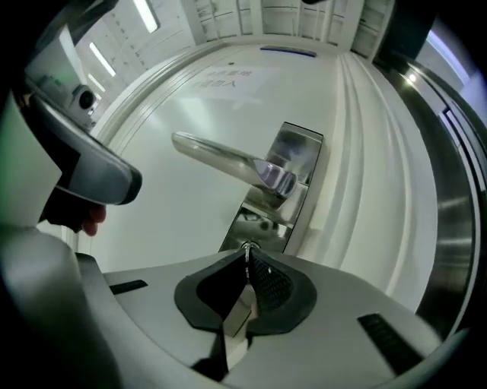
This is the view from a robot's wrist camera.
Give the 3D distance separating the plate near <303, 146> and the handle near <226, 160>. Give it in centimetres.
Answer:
Approx. 12.7 cm.
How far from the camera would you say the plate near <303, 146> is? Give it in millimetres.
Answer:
Approx. 155 mm.
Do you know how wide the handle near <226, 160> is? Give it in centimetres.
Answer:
Approx. 2.2 cm.
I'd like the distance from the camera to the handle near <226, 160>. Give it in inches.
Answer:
Approx. 3.6 in.
